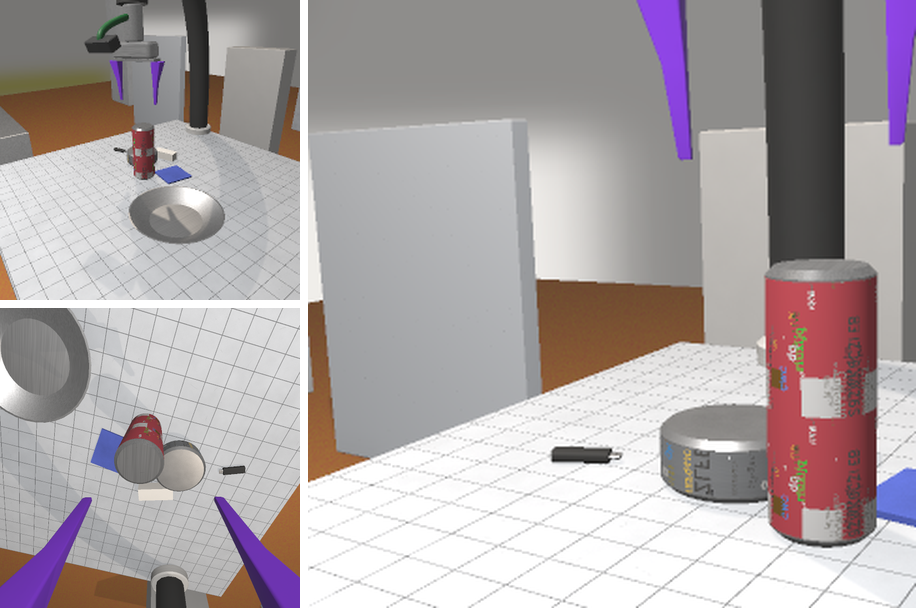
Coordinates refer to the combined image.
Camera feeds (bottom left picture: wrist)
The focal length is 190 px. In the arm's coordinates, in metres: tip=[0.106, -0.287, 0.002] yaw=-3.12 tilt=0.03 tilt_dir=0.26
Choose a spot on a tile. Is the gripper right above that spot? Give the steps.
Tile: pixel (106, 449)
Going straight down, the gripper lands at: (153, 466)
Gap right in the image ≈ -0.085 m
Gap up in the image ≈ -0.035 m, ignoring height (the point only appears above the landing spot because of the viewpoint)
Image right, in the arm's axes = (cos(yaw), sin(yaw)) = (cos(-3.12), sin(-3.12)) = (-1.000, -0.022)
Image up, in the arm's axes = (-sin(yaw), cos(yaw)) = (0.022, -1.000)
Move = gap right × image right + gap up × image up = -0.085 × (-1.000, -0.022) + (-0.035) × (0.022, -1.000) = (0.084, 0.037) m
Target = tip + move = (0.106, -0.287) + (0.084, 0.037) = (0.190, -0.250) m
Distance to move = √(0.084² + 0.037²) = 0.092 m
Lined up (within 0.02 m)? 0.092 ≥ 0.02, so no
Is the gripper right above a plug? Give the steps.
Plug: pixel (232, 470)
Going straight down, the gripper lands at: (153, 466)
Gap right in the image ≈ 0.137 m
Gap up in the image ≈ -0.073 m
Image right, in the arm's axes = (cos(yaw), sin(yaw)) = (cos(-3.12), sin(-3.12)) = (-1.000, -0.022)
Image up, in the arm's axes = (-sin(yaw), cos(yaw)) = (0.022, -1.000)
Move = gap right × image right + gap up × image up = 0.137 × (-1.000, -0.022) + (-0.073) × (0.022, -1.000) = (-0.139, 0.070) m
Target = tip + move = (0.106, -0.287) + (-0.139, 0.070) = (-0.033, -0.217) m
Distance to move = √((-0.139)² + 0.070²) = 0.156 m
Lined up (within 0.02 m)? 0.156 ≥ 0.02, so no
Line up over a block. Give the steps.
Block: pixel (153, 492)
Going straight down, the gripper lands at: (153, 466)
Gap right in the image ≈ -0.001 m
Gap up in the image ≈ -0.112 m
Image right, in the arm's axes = (cos(yaw), sin(yaw)) = (cos(-3.12), sin(-3.12)) = (-1.000, -0.022)
Image up, in the arm's axes = (-sin(yaw), cos(yaw)) = (0.022, -1.000)
Move = gap right × image right + gap up × image up = -0.001 × (-1.000, -0.022) + (-0.112) × (0.022, -1.000) = (-0.001, 0.112) m
Target = tip + move = (0.106, -0.287) + (-0.001, 0.112) = (0.105, -0.175) m
Distance to move = √((-0.001)² + 0.112²) = 0.112 m
Lined up before moving (within 0.02 m)? 0.112 ≥ 0.02, so no
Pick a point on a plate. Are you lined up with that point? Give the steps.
Plate: pixel (26, 353)
Going straight down, the gripper lands at: (153, 466)
Gap right in the image ≈ -0.190 m
Gap up in the image ≈ 0.118 m
Image right, in the arm's axes = (cos(yaw), sin(yaw)) = (cos(-3.12), sin(-3.12)) = (-1.000, -0.022)
Image up, in the arm's axes = (-sin(yaw), cos(yaw)) = (0.022, -1.000)
Move = gap right × image right + gap up × image up = -0.190 × (-1.000, -0.022) + 0.118 × (0.022, -1.000) = (0.193, -0.114) m
Target = tip + move = (0.106, -0.287) + (0.193, -0.114) = (0.299, -0.401) m
Distance to move = √(0.193² + (-0.114)²) = 0.224 m
Lined up (within 0.02 m)? 0.224 ≥ 0.02, so no
